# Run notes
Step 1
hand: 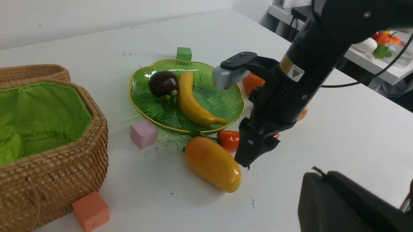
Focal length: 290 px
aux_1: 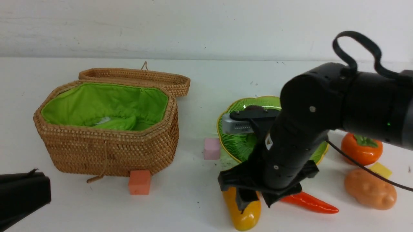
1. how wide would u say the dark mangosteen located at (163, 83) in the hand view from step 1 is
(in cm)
Approximately 6.1 centimeters.
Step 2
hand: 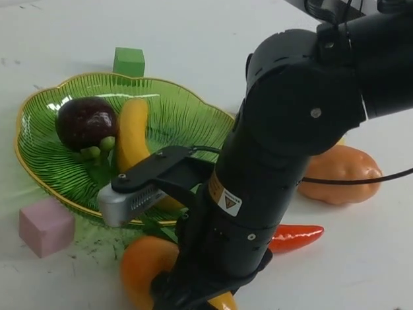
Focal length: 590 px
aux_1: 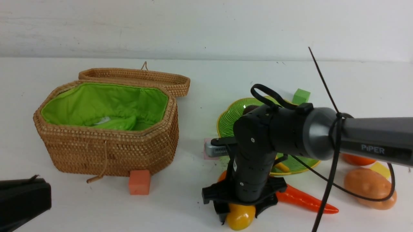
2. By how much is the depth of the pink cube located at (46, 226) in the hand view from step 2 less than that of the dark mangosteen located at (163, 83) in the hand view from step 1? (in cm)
8.5 centimeters.
